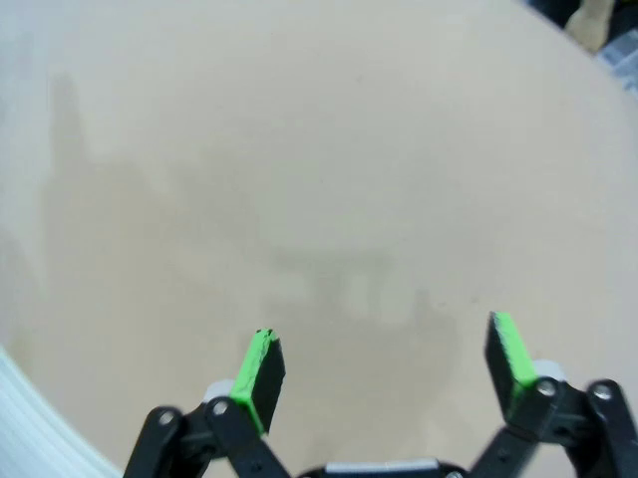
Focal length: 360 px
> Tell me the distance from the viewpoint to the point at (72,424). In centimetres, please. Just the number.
23.5
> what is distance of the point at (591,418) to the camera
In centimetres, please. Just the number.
6.8
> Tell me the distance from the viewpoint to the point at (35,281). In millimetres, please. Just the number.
241
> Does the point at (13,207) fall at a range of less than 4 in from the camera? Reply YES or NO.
NO
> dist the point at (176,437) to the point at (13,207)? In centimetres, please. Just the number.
30.0
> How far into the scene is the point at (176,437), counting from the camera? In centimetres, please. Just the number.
8.1
